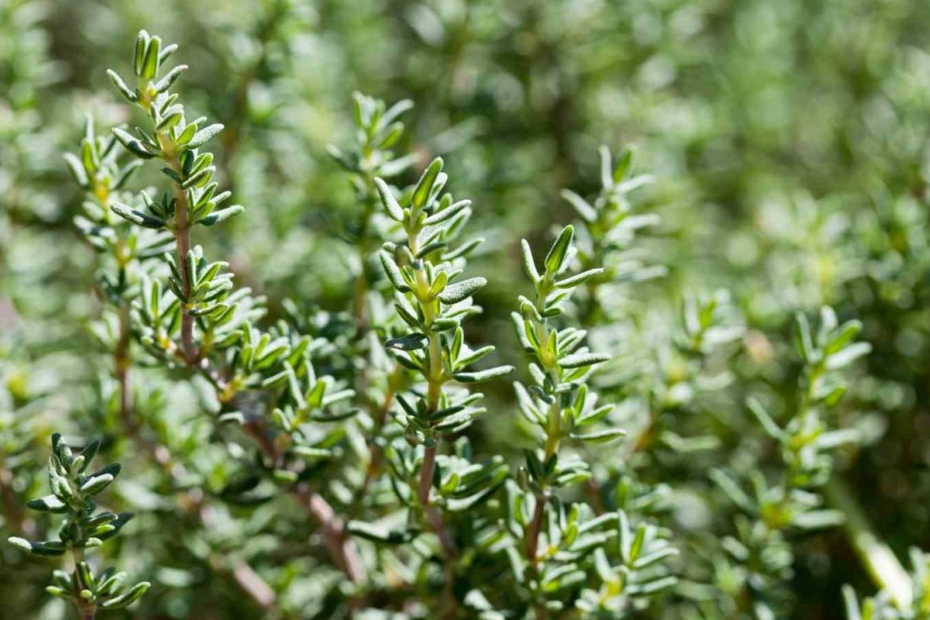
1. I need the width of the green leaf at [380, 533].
roughly 3 millimetres
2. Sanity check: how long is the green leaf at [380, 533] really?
roughly 11 millimetres
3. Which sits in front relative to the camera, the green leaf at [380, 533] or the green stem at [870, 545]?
the green leaf
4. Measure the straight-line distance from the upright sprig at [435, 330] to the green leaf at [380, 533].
roughly 46 millimetres
